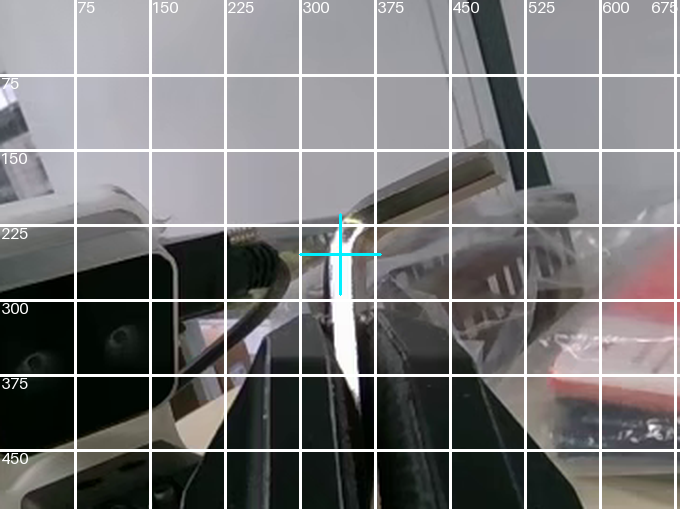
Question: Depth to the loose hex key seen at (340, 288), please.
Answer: approximately 9.1 centimetres

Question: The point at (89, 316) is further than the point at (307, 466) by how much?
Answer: approximately 7.4 centimetres

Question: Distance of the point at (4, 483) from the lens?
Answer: approximately 14.6 centimetres

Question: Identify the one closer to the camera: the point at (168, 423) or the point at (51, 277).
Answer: the point at (51, 277)

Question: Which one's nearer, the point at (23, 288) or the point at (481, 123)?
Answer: the point at (23, 288)

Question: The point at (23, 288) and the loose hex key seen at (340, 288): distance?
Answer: approximately 6.6 centimetres

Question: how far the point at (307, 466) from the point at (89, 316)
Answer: approximately 8.7 centimetres

